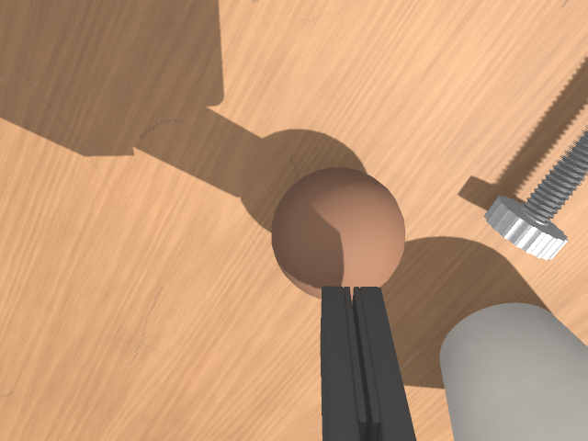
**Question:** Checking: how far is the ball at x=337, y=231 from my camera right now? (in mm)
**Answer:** Roughly 117 millimeters

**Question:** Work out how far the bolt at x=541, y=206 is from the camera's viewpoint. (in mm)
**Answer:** Roughly 138 millimeters

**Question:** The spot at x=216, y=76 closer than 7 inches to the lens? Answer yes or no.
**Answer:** Yes

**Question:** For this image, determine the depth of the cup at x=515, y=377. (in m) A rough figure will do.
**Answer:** Roughly 0.14 meters

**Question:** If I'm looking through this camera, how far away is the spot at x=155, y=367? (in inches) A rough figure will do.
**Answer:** Roughly 8 inches

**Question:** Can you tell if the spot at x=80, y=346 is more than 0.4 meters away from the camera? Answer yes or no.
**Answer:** No

